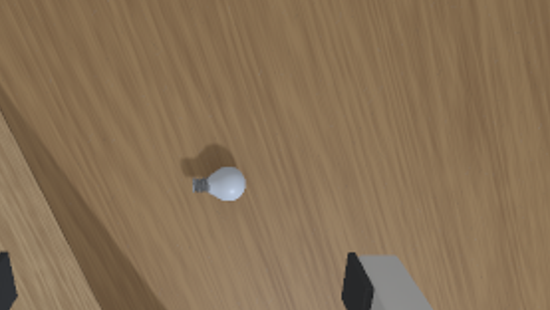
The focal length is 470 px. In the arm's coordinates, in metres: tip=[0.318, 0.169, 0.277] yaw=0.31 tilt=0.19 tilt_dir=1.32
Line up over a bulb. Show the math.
Bulb: pixel (221, 183)
Spot straight below the gripper: (167, 142)
Error right in the picture ≈ 0.046 m
Error up in the picture ≈ -0.033 m
Picture right, in the arm's axes = (cos(yaw), sin(yaw)) = (cos(0.31), sin(0.31)) = (0.952, 0.305)
Picture up, in the arm's axes = (-sin(yaw), cos(yaw)) = (-0.305, 0.952)
Move = error right × picture right + error up × picture up = 0.046 × (0.952, 0.305) + (-0.033) × (-0.305, 0.952) = (0.054, -0.017) m
New position = tip + move = (0.318, 0.169) + (0.054, -0.017) = (0.372, 0.152) m
Length of the move = √(0.054² + (-0.017)²) = 0.057 m
Lined up before the move (within 0.02 m)? 0.057 ≥ 0.02, so no
